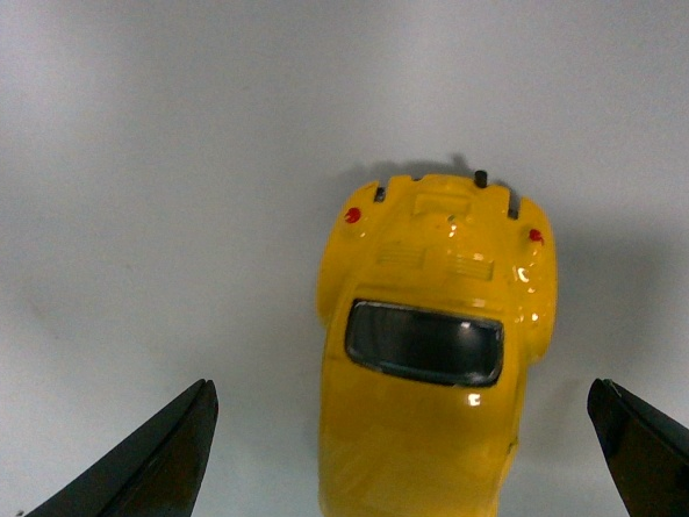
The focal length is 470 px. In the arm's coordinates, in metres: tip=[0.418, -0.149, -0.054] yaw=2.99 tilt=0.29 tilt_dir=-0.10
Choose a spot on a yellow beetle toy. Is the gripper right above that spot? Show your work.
Yellow beetle toy: at (430, 372)
Spot straight below the gripper: (394, 383)
Offset right in the image ~ 0.008 m
Offset up in the image ~ 0.019 m
Image right, in the arm's axes = (cos(yaw), sin(yaw)) = (cos(2.99), sin(2.99)) = (-0.989, 0.151)
Image up, in the arm's axes = (-sin(yaw), cos(yaw)) = (-0.151, -0.989)
Move = offset right * image right + offset up * image up = 0.008 * (-0.989, 0.151) + 0.019 * (-0.151, -0.989) = (-0.011, -0.018) m
Target = tip + move = (0.418, -0.149) + (-0.011, -0.018) = (0.407, -0.167) m
Distance to move = sqrt((-0.011)**2 + (-0.018)**2) = 0.021 m
Lined up (within 0.02 m)? 0.021 >= 0.02, so no
